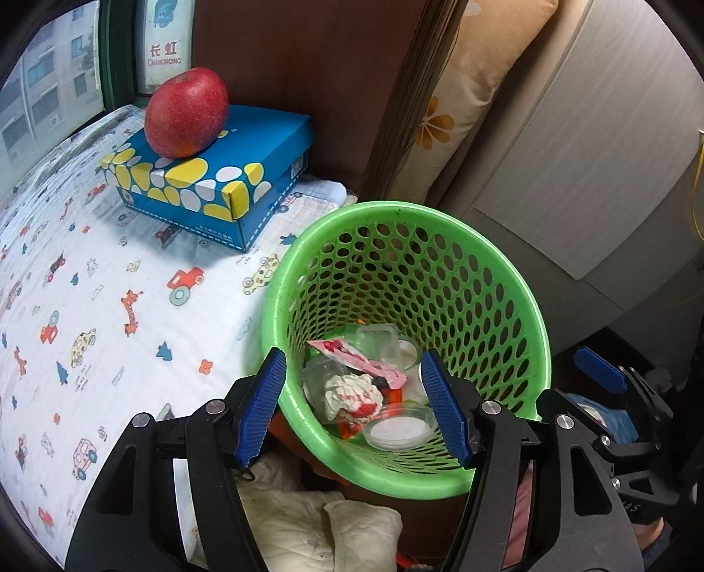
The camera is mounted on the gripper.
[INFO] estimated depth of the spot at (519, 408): 20.2 centimeters.
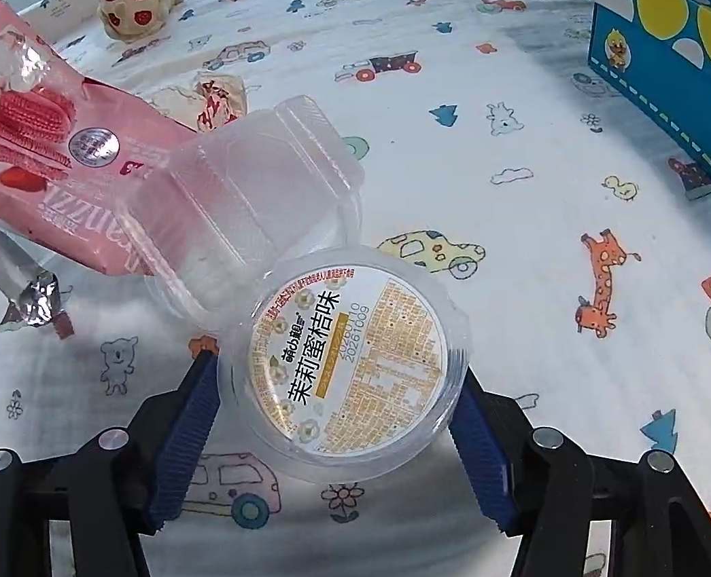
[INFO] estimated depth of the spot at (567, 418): 12.4 centimeters.
